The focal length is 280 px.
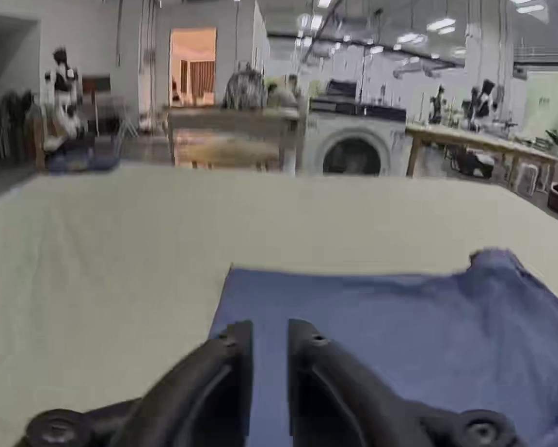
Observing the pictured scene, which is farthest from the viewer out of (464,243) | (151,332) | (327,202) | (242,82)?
(242,82)

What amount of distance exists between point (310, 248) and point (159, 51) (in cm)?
677.8

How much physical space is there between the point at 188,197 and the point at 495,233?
34.11 inches

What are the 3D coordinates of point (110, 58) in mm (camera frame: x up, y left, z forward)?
(3531, 3664, 4521)

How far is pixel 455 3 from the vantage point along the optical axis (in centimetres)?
477.0

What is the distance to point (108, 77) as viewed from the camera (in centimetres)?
430.0

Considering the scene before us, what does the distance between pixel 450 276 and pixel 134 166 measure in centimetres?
102.5

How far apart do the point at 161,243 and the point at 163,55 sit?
21.804ft

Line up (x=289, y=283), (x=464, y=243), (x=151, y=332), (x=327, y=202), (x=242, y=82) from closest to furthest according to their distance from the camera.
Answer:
(x=151, y=332) < (x=289, y=283) < (x=464, y=243) < (x=327, y=202) < (x=242, y=82)

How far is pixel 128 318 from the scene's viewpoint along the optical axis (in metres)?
0.33

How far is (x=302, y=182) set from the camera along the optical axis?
91.2 cm

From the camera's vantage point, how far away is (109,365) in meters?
0.26

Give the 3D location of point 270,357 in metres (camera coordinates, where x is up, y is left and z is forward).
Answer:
(-0.162, 0.009, 0.310)

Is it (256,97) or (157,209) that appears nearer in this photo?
(157,209)

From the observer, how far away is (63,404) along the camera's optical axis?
194 millimetres

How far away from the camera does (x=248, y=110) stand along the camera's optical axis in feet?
5.15

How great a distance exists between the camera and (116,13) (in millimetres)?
4075

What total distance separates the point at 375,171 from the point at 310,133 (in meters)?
0.46

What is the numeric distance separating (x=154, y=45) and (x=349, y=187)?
6537mm

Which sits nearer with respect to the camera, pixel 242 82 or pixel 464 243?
pixel 464 243

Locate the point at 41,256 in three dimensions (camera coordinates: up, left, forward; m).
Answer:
(-0.073, 0.440, 0.389)

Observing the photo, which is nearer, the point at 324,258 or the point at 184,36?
the point at 324,258

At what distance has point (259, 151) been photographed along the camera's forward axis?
1852 millimetres
